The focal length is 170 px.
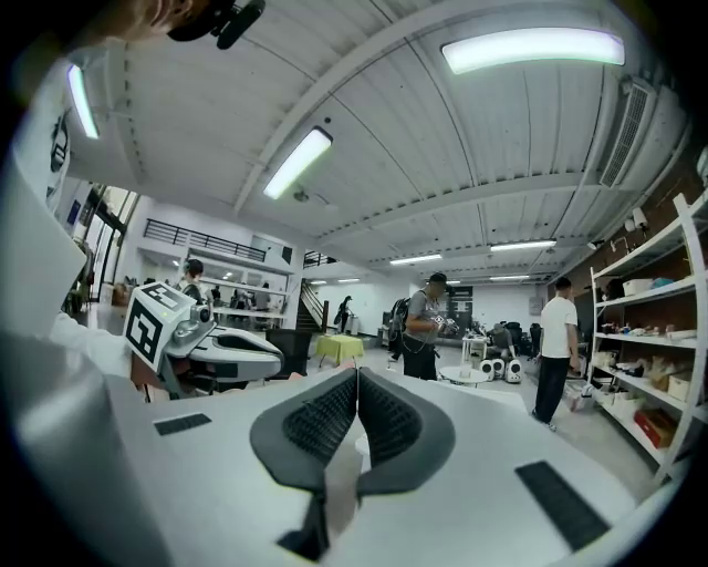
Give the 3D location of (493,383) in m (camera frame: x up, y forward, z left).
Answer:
(-1.933, 2.514, -2.695)

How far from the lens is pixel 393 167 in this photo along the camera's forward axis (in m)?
1.837

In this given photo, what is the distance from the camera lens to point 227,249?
731.7 centimetres

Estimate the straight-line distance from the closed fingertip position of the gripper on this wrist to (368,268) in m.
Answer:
5.325

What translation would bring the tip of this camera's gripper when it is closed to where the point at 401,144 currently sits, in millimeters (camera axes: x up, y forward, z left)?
(1599, 1375, -473)

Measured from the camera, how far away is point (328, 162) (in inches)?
71.76

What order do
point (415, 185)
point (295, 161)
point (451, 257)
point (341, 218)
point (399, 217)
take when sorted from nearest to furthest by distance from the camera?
point (295, 161) < point (415, 185) < point (399, 217) < point (341, 218) < point (451, 257)

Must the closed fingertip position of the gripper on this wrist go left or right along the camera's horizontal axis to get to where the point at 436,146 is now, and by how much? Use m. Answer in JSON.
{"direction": "right", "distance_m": 0.858}

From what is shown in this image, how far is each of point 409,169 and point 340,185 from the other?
101.3cm

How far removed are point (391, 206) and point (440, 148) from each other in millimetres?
1291

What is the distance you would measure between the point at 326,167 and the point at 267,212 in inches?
71.52

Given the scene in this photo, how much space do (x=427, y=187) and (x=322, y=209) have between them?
1843mm

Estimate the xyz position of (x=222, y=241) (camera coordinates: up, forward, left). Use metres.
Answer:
(2.264, 7.059, 6.890)

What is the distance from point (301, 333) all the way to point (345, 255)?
133.95 inches

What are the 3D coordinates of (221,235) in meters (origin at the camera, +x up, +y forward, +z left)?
(2.588, 6.948, 6.907)

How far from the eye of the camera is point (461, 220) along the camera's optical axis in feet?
8.917

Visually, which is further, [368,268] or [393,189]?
[368,268]

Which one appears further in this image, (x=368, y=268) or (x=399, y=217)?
(x=368, y=268)

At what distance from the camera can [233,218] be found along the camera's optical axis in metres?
2.824

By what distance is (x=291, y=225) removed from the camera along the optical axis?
3581 mm

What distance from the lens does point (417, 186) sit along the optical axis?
6.925 feet

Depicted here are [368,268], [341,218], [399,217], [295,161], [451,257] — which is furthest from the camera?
[368,268]

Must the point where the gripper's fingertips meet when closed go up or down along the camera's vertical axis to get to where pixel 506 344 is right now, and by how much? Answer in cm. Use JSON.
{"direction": "down", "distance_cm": 128.8}

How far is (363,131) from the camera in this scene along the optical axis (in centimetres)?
137.0

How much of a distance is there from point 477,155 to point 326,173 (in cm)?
188.7

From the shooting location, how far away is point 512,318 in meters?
4.752

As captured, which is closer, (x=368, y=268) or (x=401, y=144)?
(x=401, y=144)
